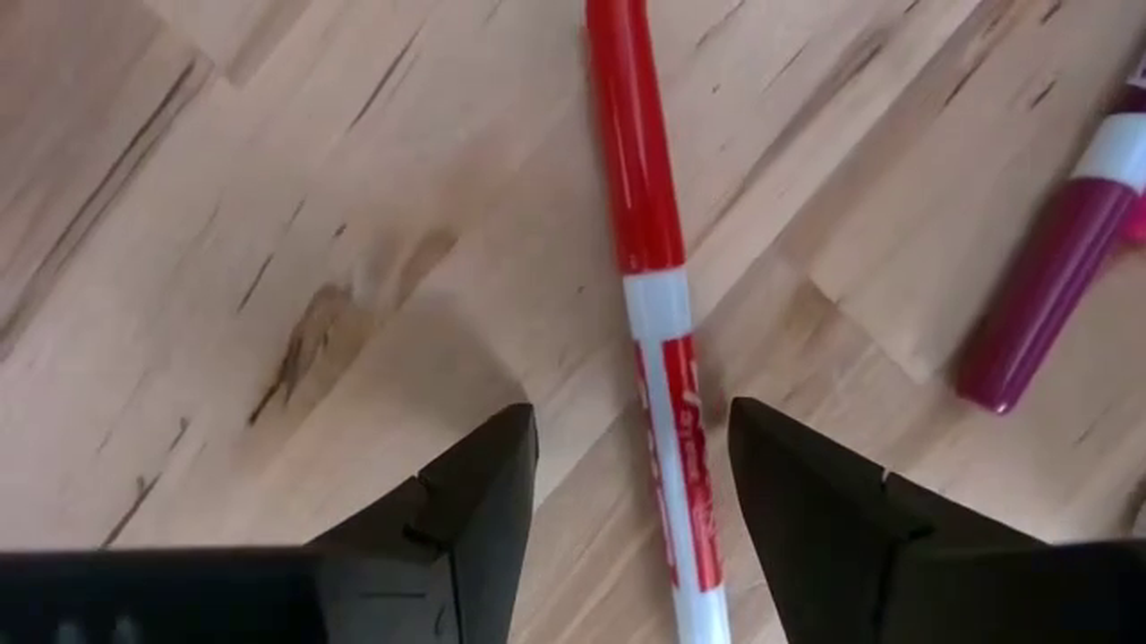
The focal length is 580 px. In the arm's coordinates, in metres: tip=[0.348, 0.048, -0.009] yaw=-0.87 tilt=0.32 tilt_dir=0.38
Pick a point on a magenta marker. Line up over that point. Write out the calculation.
Magenta marker: pixel (1057, 269)
Going straight down, the gripper lands at: (642, 422)
Gap right in the picture ≈ 0.077 m
Gap up in the picture ≈ 0.029 m
Picture right, in the arm's axes = (cos(yaw), sin(yaw)) = (cos(-0.87), sin(-0.87)) = (0.645, -0.764)
Picture up, in the arm's axes = (-sin(yaw), cos(yaw)) = (0.764, 0.645)
Move = gap right * picture right + gap up * picture up = 0.077 * (0.645, -0.764) + 0.029 * (0.764, 0.645) = (0.072, -0.040) m
New position = tip + move = (0.348, 0.048) + (0.072, -0.040) = (0.420, 0.008) m
Distance to move = sqrt(0.072^2 + (-0.040)^2) = 0.082 m
Lined up already (within 0.02 m)? 0.082 >= 0.02, so no
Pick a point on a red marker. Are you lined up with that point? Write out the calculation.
Red marker: pixel (650, 305)
Going straight down, the gripper lands at: (642, 422)
Gap right in the picture ≈ -0.001 m
Gap up in the picture ≈ 0.023 m
Picture right, in the arm's axes = (cos(yaw), sin(yaw)) = (cos(-0.87), sin(-0.87)) = (0.645, -0.764)
Picture up, in the arm's axes = (-sin(yaw), cos(yaw)) = (0.764, 0.645)
Move = gap right * picture right + gap up * picture up = -0.001 * (0.645, -0.764) + 0.023 * (0.764, 0.645) = (0.017, 0.016) m
New position = tip + move = (0.348, 0.048) + (0.017, 0.016) = (0.365, 0.064) m
Distance to move = sqrt(0.017^2 + 0.016^2) = 0.023 m
Lined up (within 0.02 m)? 0.023 >= 0.02, so no
